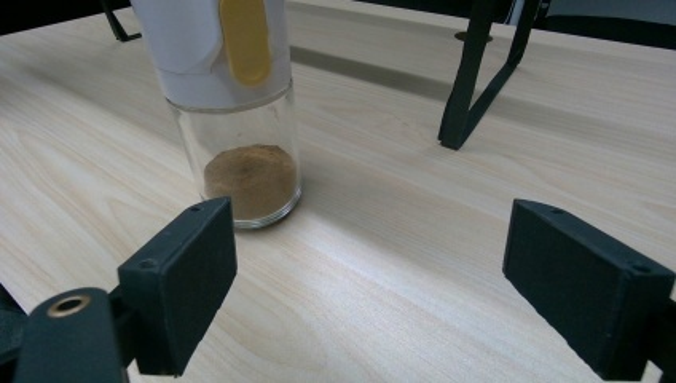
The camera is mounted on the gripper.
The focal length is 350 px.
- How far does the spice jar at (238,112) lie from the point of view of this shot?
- approx. 7.0 in
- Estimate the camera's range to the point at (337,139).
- approx. 11.9 in
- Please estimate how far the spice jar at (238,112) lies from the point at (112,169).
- approx. 6.4 in
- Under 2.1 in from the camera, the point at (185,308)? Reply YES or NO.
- NO
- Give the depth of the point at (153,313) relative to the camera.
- approx. 2.5 in
